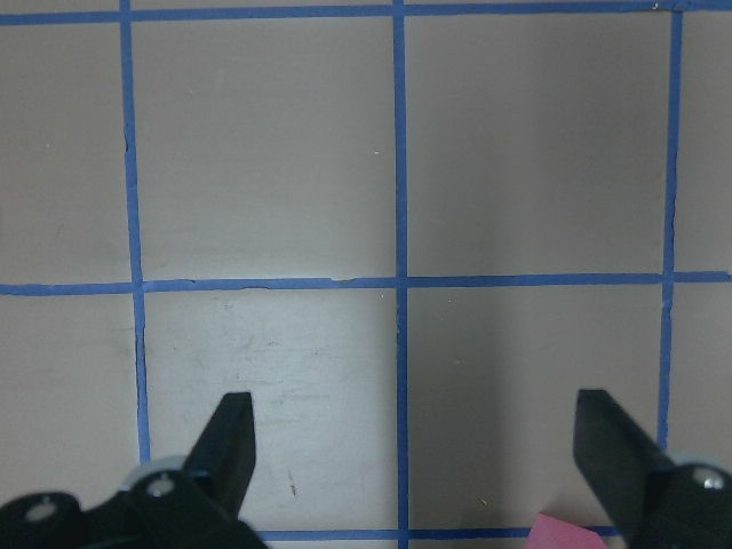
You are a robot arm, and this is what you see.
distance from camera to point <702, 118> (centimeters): 48.4
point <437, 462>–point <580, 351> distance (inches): 6.6
